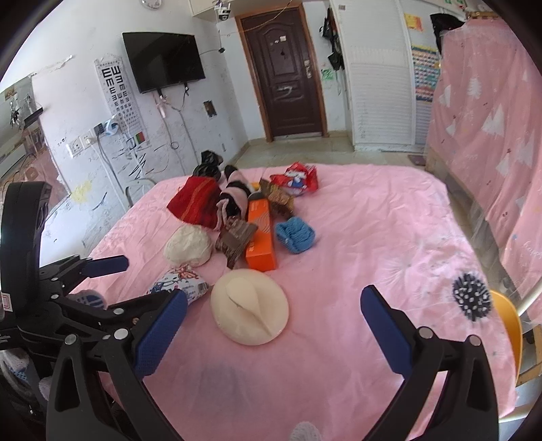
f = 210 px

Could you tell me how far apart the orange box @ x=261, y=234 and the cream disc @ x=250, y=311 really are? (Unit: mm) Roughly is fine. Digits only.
83

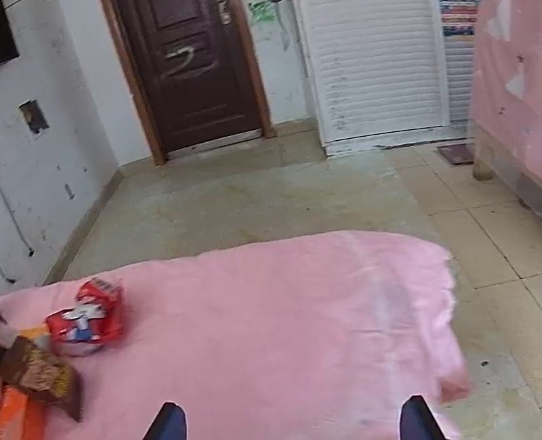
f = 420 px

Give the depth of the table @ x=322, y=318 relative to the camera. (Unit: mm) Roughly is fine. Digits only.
238

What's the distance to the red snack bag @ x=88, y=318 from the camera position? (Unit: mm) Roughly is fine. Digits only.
265

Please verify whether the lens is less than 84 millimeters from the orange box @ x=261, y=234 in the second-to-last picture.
no

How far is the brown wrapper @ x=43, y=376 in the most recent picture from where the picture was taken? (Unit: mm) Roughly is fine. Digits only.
216

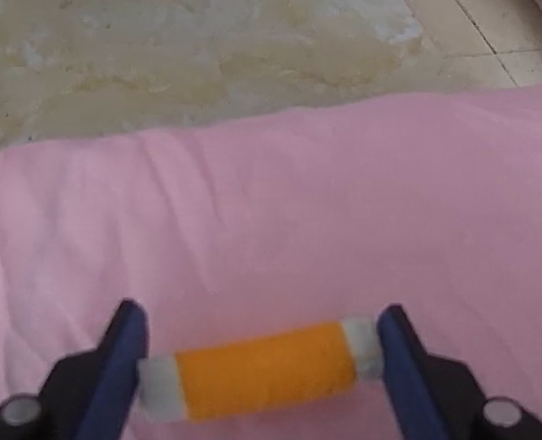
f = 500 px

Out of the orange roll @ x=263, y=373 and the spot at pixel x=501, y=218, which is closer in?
orange roll @ x=263, y=373

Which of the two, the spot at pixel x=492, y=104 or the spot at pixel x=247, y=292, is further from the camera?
spot at pixel x=492, y=104

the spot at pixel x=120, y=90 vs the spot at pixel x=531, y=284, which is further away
spot at pixel x=120, y=90

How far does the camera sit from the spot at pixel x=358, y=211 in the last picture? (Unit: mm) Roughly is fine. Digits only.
155

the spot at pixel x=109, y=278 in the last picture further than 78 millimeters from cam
yes

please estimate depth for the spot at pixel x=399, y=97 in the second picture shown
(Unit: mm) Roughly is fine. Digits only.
2264

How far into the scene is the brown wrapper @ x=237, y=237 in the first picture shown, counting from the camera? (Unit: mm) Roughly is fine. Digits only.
197

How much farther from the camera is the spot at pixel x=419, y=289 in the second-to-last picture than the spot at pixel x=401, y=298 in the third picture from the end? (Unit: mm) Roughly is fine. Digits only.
144

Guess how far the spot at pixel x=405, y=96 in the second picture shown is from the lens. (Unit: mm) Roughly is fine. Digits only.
2260

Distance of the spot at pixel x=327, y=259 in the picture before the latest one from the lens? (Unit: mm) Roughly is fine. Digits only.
287

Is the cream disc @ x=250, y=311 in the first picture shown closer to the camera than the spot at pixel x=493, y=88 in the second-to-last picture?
yes

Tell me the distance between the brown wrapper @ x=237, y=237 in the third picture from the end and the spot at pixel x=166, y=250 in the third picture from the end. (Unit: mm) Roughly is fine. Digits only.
87

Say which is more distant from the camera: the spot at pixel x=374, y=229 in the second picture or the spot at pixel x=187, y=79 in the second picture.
spot at pixel x=187, y=79 in the second picture

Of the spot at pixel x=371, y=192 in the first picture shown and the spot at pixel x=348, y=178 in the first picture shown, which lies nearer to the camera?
spot at pixel x=371, y=192 in the first picture shown

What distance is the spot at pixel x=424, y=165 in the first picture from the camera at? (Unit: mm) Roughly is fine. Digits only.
1657

